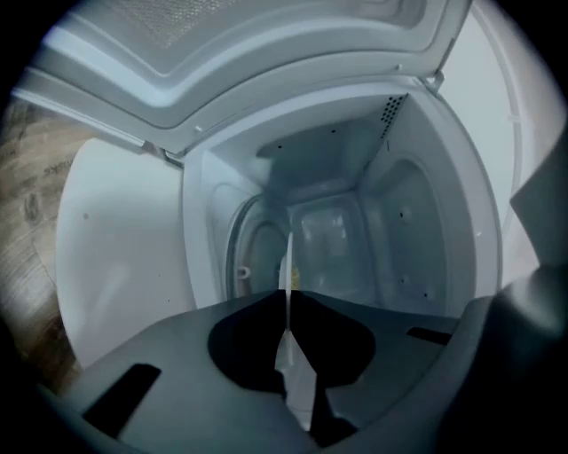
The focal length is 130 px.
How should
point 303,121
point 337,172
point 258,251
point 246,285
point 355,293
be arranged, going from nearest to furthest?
point 303,121 → point 246,285 → point 258,251 → point 337,172 → point 355,293

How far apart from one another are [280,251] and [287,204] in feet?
0.378

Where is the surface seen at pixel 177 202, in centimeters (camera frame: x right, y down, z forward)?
(-11.0, -2.4, 11.4)

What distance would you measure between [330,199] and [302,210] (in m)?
0.070

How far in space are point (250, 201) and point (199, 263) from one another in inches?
3.60

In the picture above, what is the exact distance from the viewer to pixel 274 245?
8.47 inches

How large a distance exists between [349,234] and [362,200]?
0.079 m

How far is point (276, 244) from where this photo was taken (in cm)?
22.1

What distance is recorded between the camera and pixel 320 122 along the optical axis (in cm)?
9.5

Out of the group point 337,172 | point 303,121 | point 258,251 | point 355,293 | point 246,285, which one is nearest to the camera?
point 303,121

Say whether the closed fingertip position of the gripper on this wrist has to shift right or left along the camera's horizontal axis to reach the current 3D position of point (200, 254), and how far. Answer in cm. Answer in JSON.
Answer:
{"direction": "left", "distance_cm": 7.4}

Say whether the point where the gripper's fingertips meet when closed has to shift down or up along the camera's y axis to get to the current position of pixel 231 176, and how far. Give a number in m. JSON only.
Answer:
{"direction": "up", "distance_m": 0.108}

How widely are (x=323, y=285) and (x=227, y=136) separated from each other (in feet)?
1.051

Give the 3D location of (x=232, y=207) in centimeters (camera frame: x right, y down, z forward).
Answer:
(-5.5, -2.0, 13.3)

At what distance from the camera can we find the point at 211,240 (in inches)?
3.89

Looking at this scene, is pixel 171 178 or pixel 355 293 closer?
pixel 171 178

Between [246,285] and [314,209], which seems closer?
[246,285]

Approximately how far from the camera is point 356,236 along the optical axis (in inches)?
10.93

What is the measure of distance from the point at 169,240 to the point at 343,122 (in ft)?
0.635

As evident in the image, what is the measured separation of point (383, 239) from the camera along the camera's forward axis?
208 millimetres

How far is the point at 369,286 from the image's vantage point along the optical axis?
26.0 centimetres

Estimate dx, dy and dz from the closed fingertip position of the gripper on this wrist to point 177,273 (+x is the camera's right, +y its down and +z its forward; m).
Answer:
(-0.109, -0.008, -0.007)

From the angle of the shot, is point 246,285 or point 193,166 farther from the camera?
point 246,285

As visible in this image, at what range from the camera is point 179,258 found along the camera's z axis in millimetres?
109

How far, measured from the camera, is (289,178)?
0.669 feet

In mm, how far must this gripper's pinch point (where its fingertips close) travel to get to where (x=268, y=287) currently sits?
80

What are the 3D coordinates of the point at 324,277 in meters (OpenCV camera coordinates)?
(0.091, 0.119, 0.292)
